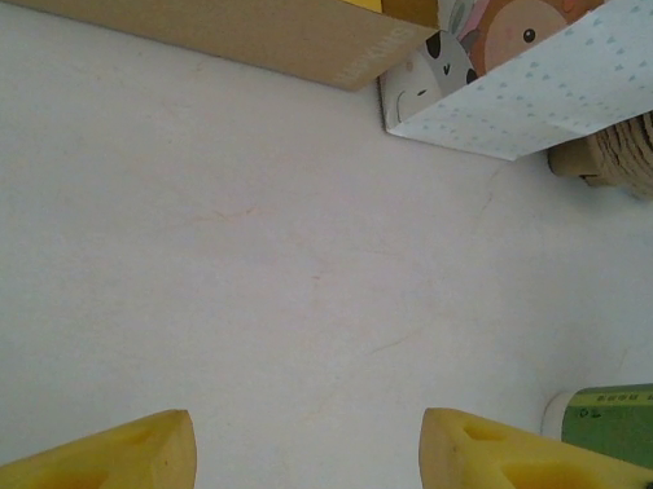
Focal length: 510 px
Estimate the true distance between pixel (14,166) and pixel (347,173). Answer in cm.
14.5 cm
Estimate the true distance between pixel (464,378) and pixel (342,86). Answer in cm.
16.4 cm
Estimate the true distance between pixel (42,458) and pixel (384,439). Answer in cm.
18.5 cm
Tell me the distance between the camera and pixel (347,173). Answer in cm.
25.3 cm
From the camera's point of view, which is nearer: pixel (341,349) or pixel (42,458)?
pixel (42,458)
Pixel (14,166) — depth? Answer in cm.
16.6 cm
Of pixel (464,378) and pixel (384,439), which lies nearer to the camera?
pixel (384,439)
Tell me the distance from the viewpoint to pixel (342,86). Answer in cm.
25.6 cm
